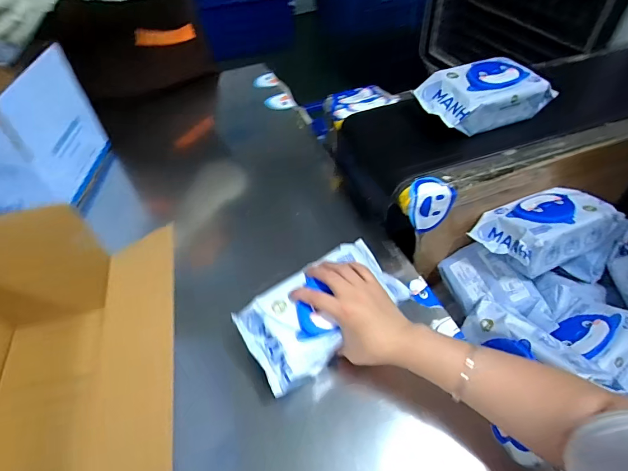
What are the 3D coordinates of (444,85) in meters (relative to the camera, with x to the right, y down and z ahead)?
(0.229, -0.263, 0.681)

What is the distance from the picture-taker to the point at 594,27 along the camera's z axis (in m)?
1.22

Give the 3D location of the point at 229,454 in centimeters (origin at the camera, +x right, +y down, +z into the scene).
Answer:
(-12.4, 32.4, 57.5)

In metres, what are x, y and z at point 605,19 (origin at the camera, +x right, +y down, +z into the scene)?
(0.890, -0.660, 1.190)

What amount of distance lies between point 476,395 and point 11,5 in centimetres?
78.6

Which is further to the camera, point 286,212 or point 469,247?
point 286,212

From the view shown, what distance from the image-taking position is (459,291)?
679mm

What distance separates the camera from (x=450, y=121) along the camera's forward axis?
0.65m

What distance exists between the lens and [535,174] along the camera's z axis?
0.74 m

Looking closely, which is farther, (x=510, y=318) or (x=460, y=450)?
(x=510, y=318)

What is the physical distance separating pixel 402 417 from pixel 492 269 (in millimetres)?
320

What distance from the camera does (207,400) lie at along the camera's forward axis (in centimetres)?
61.5

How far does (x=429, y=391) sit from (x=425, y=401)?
0.051 feet

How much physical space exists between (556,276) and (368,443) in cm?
44.6

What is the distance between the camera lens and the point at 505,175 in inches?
24.99

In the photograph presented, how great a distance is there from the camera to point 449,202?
2.005 feet

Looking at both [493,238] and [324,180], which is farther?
[324,180]

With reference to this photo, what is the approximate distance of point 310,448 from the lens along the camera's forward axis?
0.55m

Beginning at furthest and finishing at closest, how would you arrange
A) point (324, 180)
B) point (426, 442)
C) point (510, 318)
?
point (324, 180) → point (510, 318) → point (426, 442)

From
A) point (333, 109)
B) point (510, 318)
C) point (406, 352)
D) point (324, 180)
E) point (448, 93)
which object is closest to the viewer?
point (406, 352)

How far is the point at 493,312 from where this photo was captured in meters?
0.57

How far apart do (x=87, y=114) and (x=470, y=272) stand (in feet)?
2.54

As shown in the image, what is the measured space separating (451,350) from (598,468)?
16.6 cm
